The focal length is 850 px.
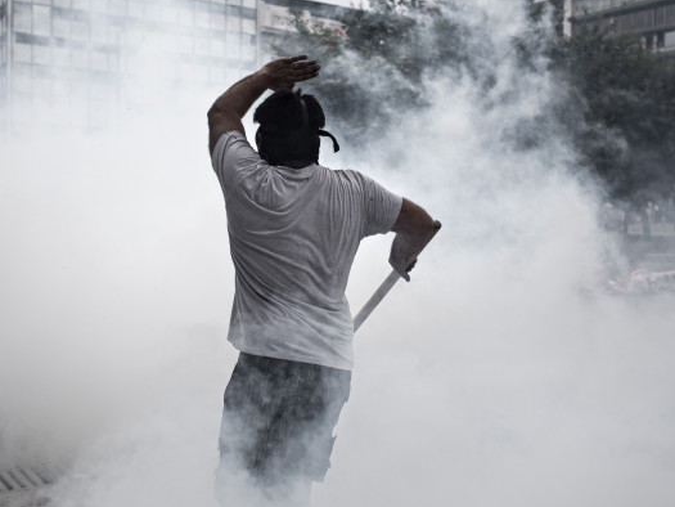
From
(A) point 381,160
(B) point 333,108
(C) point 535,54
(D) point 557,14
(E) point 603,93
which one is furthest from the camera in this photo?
(E) point 603,93

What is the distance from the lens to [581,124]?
44.0 feet

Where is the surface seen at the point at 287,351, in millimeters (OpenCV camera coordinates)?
(-122, 238, 2058)

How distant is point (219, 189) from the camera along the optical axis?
566 cm

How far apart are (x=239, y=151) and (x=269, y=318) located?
0.41 m

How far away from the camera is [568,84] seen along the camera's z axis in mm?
14630

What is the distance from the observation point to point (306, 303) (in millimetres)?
2085

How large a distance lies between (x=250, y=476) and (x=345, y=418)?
157 cm

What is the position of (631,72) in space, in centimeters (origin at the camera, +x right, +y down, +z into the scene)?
(676, -415, 1956)

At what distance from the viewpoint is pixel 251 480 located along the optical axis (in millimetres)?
2178

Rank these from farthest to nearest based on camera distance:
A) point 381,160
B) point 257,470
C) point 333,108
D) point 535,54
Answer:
point 535,54, point 333,108, point 381,160, point 257,470

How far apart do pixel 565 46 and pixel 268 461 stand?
15.6 metres

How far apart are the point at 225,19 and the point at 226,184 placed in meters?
4.94

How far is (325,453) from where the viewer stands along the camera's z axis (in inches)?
85.0

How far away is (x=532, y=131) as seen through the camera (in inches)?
385

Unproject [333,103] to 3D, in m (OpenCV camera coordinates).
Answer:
(-0.05, -1.78, 10.11)

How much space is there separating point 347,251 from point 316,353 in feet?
0.88

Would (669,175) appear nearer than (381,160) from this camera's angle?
No

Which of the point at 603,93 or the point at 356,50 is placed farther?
the point at 603,93

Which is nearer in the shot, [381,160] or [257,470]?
[257,470]

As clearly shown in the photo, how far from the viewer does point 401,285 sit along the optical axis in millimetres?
6060

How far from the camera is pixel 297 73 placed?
2149 millimetres

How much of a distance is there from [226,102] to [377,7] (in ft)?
40.1
